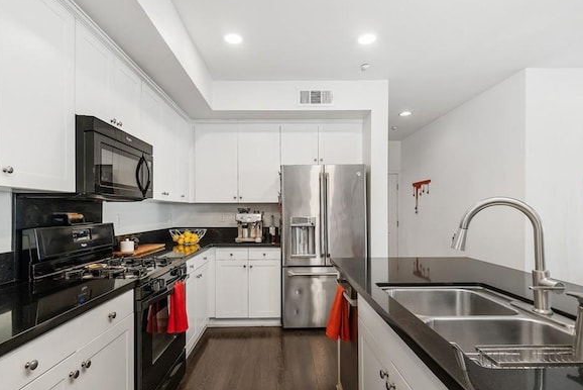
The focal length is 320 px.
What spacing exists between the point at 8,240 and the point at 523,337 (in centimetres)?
233

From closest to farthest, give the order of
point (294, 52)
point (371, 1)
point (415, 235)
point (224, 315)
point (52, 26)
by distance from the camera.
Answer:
point (52, 26) < point (371, 1) < point (294, 52) < point (224, 315) < point (415, 235)

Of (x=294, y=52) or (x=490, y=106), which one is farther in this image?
(x=490, y=106)

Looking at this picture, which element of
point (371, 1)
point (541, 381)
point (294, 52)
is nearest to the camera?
point (541, 381)

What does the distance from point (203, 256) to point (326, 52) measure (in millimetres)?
2258

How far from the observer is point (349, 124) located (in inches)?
156

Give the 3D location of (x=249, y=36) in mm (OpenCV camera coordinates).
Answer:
(-339, -1270, 2640)

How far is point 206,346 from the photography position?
3091 millimetres

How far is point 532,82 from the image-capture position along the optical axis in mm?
3217

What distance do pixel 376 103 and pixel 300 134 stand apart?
3.10 ft

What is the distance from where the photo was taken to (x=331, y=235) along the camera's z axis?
138 inches

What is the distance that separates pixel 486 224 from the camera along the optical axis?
374cm

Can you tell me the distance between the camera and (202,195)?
394 centimetres

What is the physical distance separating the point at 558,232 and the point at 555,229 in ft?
0.14

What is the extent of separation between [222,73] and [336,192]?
1.71 meters

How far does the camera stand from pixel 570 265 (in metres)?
3.17

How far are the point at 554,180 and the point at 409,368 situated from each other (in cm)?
315

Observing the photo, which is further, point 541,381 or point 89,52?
point 89,52

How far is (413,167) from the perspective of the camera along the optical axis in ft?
19.4

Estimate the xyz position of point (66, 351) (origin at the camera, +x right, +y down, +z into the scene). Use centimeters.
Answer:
(-83, 57, 117)

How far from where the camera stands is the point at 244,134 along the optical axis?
3.96 meters

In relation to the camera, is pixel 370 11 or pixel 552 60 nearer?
pixel 370 11

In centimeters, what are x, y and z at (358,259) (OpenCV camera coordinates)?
(45, 43, 219)
